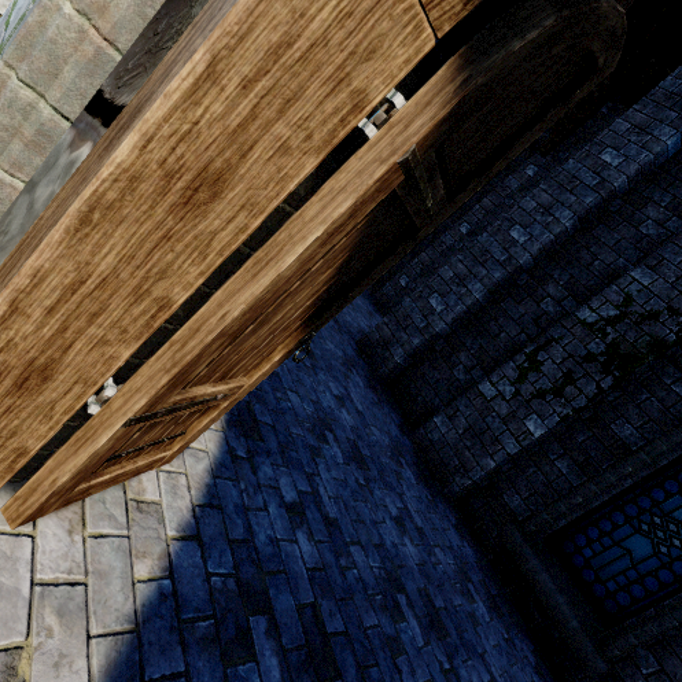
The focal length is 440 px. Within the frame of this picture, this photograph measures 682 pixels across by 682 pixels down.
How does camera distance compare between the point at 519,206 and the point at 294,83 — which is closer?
the point at 294,83

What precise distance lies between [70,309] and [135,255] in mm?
229

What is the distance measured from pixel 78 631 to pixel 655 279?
6014mm

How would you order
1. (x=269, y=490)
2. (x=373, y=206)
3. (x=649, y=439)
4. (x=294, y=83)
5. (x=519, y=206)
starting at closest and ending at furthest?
(x=294, y=83)
(x=373, y=206)
(x=269, y=490)
(x=649, y=439)
(x=519, y=206)

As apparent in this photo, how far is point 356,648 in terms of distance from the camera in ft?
8.13

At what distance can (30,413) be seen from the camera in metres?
1.34

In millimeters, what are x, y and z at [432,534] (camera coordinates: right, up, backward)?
(950, -2000, -4440)

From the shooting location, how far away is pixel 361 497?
12.4ft

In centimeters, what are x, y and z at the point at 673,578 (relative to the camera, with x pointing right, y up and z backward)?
(353, -253, -452)

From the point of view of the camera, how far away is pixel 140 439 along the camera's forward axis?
5.89 ft

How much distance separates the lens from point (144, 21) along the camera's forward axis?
908 mm

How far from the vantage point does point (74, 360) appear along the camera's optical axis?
1.27 m

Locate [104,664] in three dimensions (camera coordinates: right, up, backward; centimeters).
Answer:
(-82, -112, -150)

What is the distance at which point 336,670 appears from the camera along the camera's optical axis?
7.41 ft

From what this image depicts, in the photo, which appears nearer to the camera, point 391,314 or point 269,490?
point 269,490

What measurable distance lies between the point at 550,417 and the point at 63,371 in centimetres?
512

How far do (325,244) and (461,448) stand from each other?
4.91m

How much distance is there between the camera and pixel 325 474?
11.7 ft

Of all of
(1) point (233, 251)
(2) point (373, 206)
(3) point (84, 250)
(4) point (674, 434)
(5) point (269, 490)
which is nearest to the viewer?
(3) point (84, 250)

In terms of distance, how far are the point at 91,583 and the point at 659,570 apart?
5.52 meters

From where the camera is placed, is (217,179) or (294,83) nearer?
(294,83)

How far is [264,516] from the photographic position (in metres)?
2.64

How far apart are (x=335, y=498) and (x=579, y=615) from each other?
3155 mm
